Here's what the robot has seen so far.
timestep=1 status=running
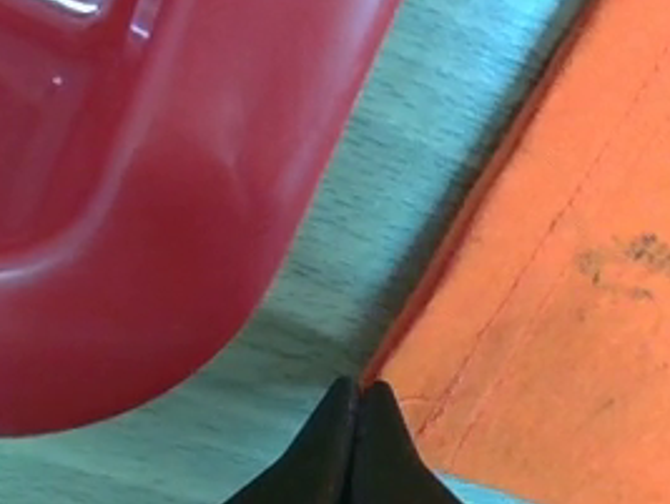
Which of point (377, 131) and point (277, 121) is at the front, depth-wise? point (277, 121)
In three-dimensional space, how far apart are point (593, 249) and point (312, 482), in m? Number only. 0.073
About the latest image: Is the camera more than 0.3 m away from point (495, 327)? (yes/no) no
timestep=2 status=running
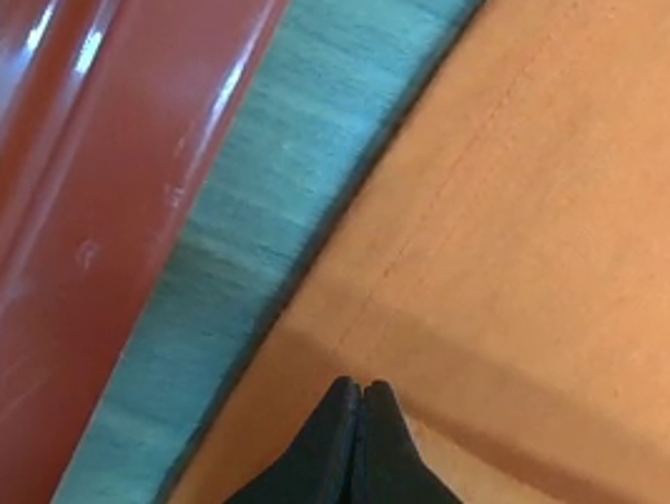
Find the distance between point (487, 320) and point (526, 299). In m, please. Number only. 0.009
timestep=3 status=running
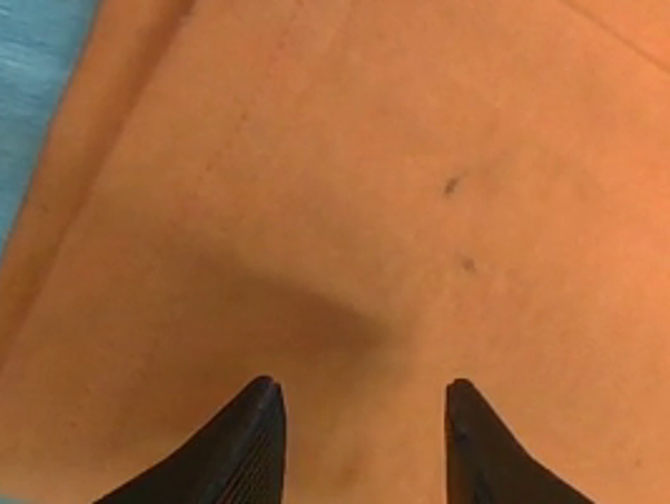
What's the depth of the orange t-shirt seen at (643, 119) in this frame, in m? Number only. 0.163
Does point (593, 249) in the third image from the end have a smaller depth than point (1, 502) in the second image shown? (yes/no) no
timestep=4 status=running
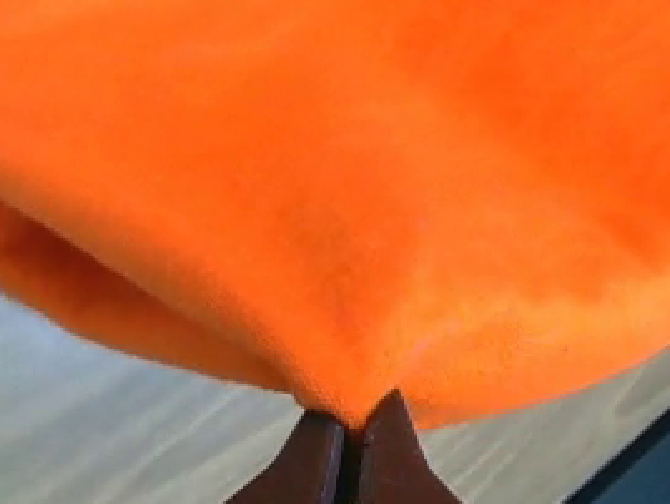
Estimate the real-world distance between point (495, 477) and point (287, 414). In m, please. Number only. 0.099
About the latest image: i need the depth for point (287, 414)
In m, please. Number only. 0.299
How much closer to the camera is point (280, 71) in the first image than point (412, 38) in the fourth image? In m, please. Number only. 0.170
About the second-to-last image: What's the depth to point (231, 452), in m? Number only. 0.112
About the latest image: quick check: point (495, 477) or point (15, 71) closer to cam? point (15, 71)
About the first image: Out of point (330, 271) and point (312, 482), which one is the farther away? point (330, 271)
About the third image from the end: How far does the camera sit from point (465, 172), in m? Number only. 0.182
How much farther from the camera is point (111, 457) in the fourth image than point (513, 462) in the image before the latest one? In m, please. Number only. 0.160
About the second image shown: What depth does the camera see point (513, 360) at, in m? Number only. 0.194
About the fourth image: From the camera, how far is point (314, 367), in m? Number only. 0.138
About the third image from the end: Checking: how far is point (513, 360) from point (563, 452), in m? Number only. 0.025
